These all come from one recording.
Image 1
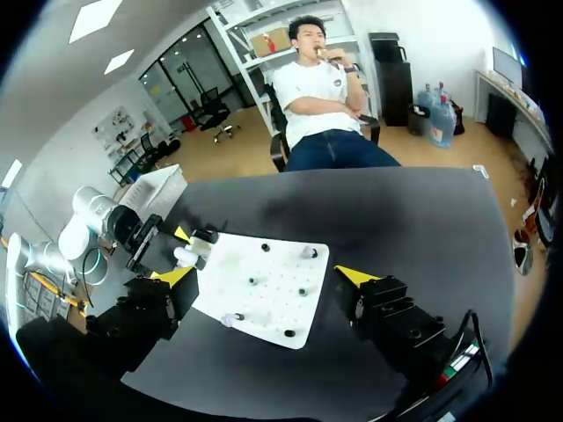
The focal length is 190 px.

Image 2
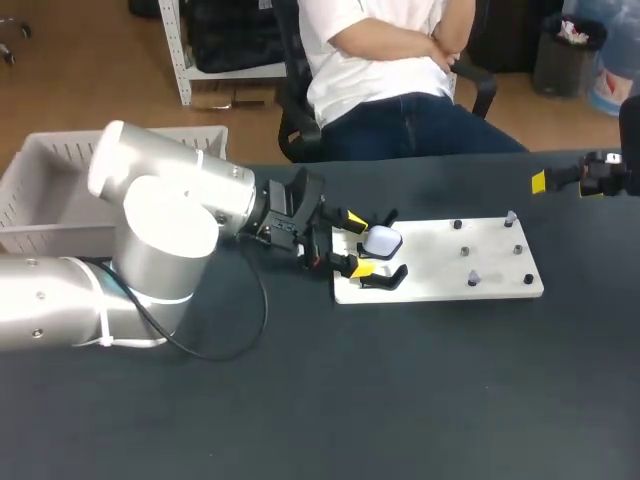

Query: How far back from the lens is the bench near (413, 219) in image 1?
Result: 23.6cm.
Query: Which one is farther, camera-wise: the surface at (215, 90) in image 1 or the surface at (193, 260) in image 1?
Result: The surface at (215, 90) in image 1.
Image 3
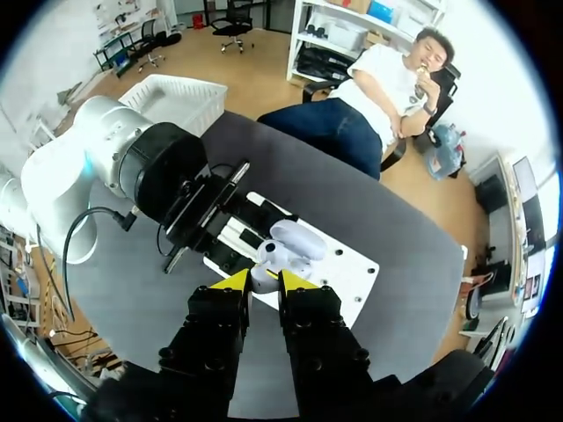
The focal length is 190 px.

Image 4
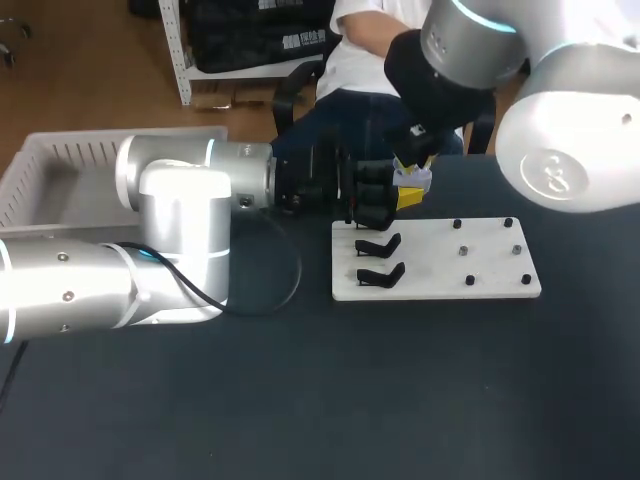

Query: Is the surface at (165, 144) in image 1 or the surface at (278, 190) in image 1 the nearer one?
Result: The surface at (278, 190) in image 1.
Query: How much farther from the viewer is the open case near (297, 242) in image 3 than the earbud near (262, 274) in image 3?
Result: 3.7cm.
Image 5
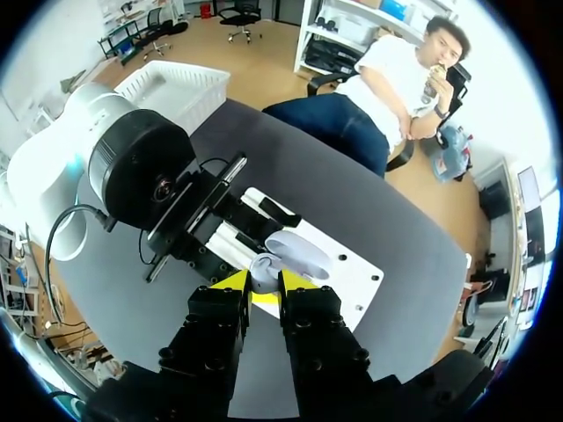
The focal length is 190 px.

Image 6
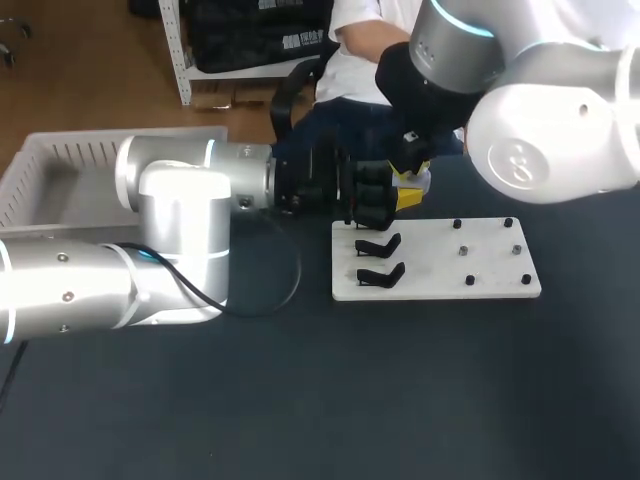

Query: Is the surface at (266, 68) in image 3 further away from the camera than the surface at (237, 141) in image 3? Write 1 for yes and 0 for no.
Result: 1
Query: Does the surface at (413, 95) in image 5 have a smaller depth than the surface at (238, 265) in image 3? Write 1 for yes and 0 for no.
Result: 0
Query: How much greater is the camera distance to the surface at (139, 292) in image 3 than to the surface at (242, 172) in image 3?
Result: 8.2cm.
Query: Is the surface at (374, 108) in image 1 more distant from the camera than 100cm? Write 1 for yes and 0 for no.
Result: 1
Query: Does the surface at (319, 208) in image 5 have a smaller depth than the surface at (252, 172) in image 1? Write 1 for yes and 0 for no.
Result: 1
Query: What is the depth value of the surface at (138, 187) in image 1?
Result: 68.2cm.
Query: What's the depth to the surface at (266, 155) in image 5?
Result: 35.3cm.
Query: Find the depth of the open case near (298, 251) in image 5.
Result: 10.9cm.
